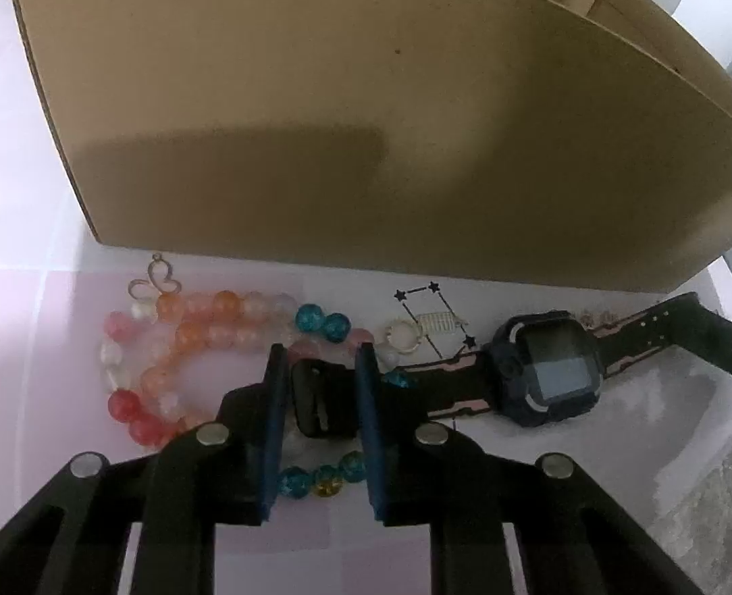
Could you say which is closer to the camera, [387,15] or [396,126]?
[387,15]

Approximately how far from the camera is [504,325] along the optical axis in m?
0.148

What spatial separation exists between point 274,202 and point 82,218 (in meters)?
0.083

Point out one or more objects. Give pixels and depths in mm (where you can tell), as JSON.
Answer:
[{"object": "small ring", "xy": [402, 340]}, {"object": "cardboard box", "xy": [388, 96], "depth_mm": 80}, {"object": "dark blue smartwatch", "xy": [550, 377], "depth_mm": 137}, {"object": "butterfly pendant", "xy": [155, 282], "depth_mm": 127}]

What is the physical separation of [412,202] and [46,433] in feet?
0.435

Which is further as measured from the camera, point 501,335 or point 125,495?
point 501,335

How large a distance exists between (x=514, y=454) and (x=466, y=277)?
7.1cm

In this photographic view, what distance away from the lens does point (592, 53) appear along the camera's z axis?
6.7cm

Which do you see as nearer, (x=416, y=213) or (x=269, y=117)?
(x=269, y=117)

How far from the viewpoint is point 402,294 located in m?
0.152

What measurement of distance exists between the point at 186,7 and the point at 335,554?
14.1cm

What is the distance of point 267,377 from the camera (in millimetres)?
101

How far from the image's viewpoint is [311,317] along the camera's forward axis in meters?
0.133

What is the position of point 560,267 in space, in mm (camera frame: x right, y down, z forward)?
(81, -11, 158)

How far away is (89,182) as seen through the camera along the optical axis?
0.098 m

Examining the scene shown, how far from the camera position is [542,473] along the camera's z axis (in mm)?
71

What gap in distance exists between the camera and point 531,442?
0.457 ft

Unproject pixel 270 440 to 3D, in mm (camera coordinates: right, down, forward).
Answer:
(-19, 30, 82)
